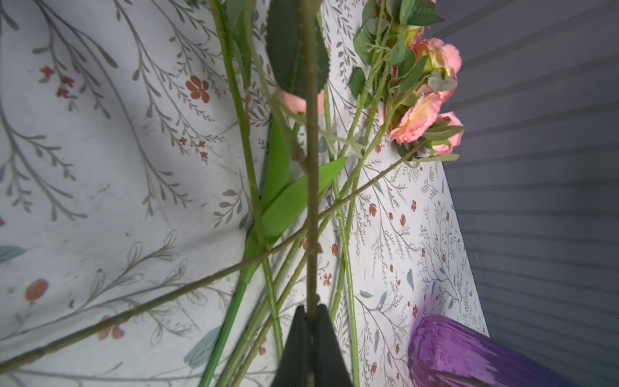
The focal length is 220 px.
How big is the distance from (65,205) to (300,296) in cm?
15.2

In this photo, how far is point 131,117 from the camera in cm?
11.3

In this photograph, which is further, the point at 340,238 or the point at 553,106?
the point at 553,106

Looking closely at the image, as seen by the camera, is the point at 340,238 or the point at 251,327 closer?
the point at 251,327

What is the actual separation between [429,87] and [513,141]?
0.773ft

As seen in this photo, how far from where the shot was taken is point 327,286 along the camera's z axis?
20.0 centimetres

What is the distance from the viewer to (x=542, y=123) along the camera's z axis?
1.093 ft

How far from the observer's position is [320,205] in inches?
7.78

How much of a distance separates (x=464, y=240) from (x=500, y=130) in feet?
0.88

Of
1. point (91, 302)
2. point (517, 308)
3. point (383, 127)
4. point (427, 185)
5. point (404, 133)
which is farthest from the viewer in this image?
point (517, 308)

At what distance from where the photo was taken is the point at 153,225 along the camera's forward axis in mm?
117

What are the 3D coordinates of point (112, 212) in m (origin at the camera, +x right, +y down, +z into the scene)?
(-0.097, 0.008, 0.106)

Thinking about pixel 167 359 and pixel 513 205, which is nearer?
pixel 167 359

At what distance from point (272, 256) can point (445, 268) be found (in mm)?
375

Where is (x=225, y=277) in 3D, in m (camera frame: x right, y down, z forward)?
(-0.055, 0.051, 0.141)

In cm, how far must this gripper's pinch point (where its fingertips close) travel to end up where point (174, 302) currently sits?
8.0

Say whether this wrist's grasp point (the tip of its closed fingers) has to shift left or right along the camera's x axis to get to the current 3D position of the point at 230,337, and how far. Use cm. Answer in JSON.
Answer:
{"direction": "left", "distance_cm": 5.1}

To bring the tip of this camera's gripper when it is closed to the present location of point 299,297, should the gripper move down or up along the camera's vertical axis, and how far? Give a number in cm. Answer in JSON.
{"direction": "down", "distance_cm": 3.0}

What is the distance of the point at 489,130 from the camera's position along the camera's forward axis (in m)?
0.38

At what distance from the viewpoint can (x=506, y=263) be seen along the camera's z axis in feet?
1.63

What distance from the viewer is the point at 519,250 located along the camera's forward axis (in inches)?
18.14

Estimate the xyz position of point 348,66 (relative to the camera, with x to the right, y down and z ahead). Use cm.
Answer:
(4.2, -12.8, 23.5)

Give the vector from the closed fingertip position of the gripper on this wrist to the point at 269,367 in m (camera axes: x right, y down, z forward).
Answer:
(-0.029, 0.068, 0.065)

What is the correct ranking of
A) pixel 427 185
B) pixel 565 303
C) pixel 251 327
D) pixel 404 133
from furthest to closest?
pixel 565 303, pixel 427 185, pixel 404 133, pixel 251 327

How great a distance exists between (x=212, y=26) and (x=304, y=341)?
0.17m

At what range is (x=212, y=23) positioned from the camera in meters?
0.14

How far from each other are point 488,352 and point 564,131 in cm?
32.0
